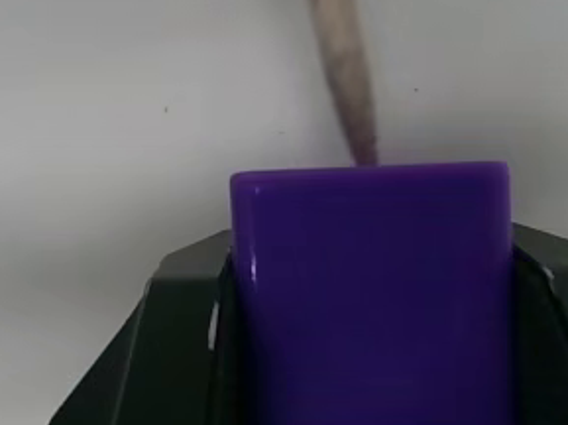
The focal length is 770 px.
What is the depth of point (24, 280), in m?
0.10
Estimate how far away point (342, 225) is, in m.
0.08
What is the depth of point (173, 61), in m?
0.11
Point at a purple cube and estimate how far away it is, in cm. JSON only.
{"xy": [374, 298], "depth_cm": 7.8}
